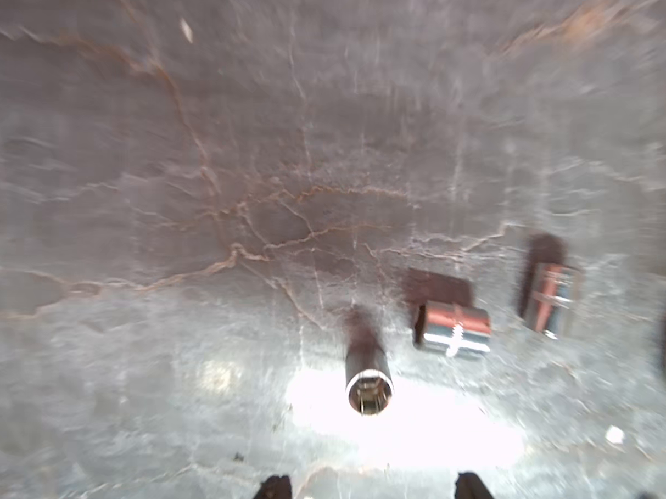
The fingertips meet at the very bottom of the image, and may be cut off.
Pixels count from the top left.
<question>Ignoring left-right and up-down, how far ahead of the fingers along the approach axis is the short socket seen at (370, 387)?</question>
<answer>4.3 centimetres.</answer>
